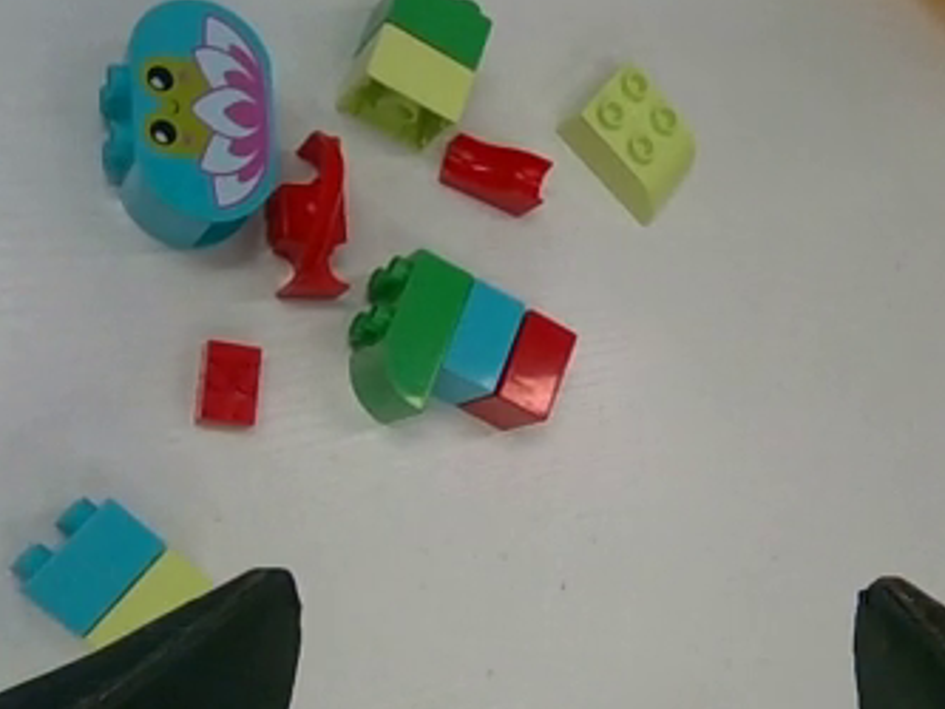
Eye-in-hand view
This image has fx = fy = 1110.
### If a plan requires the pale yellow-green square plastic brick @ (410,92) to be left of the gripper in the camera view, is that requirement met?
yes

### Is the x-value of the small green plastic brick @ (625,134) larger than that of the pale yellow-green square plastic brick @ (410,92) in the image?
yes

